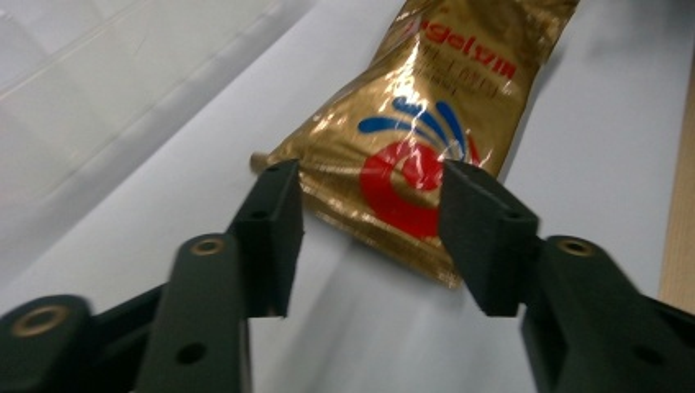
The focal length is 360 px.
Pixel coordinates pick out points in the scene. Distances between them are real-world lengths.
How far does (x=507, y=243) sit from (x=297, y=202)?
0.184 ft

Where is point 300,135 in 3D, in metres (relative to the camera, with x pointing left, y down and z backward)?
(0.020, -0.027, -0.154)

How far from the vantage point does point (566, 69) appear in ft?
0.704

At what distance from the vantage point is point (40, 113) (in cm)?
13.9

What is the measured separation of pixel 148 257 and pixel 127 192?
3.7 cm

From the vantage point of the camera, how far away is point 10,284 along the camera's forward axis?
0.450ft

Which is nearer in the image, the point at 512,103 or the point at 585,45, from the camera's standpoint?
the point at 512,103

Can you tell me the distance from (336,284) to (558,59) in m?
0.196

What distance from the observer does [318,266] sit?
144 millimetres

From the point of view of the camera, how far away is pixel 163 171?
16.8cm

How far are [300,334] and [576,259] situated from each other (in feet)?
0.312

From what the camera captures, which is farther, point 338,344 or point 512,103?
point 512,103

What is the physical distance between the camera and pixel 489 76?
0.163 m

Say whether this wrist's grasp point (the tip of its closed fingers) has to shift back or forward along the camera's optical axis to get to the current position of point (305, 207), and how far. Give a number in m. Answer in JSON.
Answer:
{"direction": "forward", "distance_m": 0.039}

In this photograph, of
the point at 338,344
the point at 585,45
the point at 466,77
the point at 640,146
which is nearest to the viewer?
the point at 338,344

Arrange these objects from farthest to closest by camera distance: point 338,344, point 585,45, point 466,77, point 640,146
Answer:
point 585,45 > point 640,146 > point 466,77 > point 338,344

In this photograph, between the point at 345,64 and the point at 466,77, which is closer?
the point at 466,77

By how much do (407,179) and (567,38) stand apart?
0.591 feet

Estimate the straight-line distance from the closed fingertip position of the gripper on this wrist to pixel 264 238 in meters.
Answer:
0.045

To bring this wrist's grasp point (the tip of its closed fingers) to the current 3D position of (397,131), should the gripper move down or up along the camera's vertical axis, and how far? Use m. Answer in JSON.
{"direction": "up", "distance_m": 0.029}

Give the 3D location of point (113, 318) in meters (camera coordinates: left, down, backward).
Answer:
(0.043, 0.023, -0.066)

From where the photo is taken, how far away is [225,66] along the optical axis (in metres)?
0.209

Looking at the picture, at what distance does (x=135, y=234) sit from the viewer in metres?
0.150

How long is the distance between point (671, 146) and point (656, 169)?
2.1 centimetres

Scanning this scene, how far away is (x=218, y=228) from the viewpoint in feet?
0.500

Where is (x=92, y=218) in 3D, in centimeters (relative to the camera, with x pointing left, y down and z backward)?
(11.1, 0.9, -15.3)

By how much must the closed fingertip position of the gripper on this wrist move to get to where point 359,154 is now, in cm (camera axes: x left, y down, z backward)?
(0.5, -1.9, -3.3)
